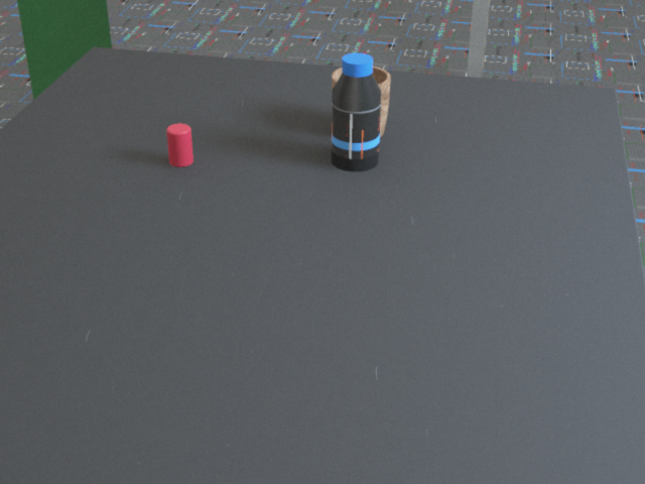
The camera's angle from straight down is 58 deg.
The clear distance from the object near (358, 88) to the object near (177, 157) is 14.3 centimetres.
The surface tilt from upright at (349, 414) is 90 deg.
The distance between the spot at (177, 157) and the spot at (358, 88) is 19.8 centimetres.
